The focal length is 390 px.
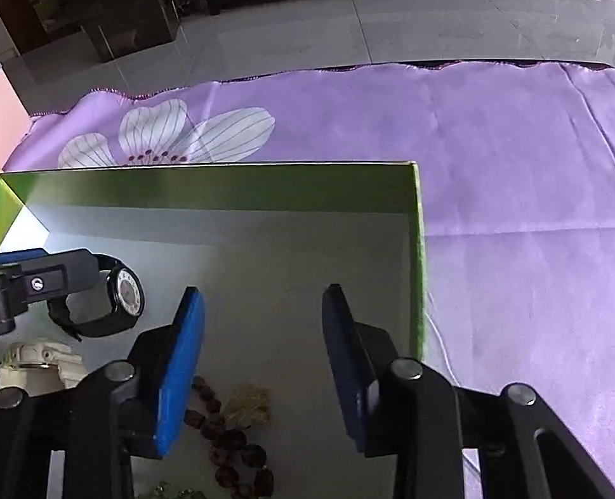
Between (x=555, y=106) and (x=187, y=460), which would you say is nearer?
(x=187, y=460)

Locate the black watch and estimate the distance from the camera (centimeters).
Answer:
(113,300), 20.0 centimeters

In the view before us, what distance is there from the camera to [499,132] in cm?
27.1

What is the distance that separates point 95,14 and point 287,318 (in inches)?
66.09

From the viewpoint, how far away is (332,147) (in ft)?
0.933

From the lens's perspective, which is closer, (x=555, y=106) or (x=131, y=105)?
(x=555, y=106)

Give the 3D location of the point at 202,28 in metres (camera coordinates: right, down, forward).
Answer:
(-0.433, -0.932, 1.425)

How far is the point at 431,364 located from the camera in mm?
188

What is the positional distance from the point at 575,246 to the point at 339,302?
0.192m

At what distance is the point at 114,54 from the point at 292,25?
79.7cm

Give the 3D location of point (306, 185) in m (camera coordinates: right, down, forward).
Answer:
(0.000, -0.030, 0.185)

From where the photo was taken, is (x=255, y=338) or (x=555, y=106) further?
(x=555, y=106)

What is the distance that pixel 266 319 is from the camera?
21.3 cm

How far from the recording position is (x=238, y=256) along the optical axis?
23.6cm

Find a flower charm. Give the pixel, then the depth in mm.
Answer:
(250, 406), 181 mm

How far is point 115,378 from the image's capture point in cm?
7.3

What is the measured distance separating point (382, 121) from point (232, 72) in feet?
3.518

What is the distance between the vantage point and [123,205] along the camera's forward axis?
0.718ft

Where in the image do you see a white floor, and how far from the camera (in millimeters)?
[271, 23], 1356 millimeters

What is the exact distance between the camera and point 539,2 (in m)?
1.271
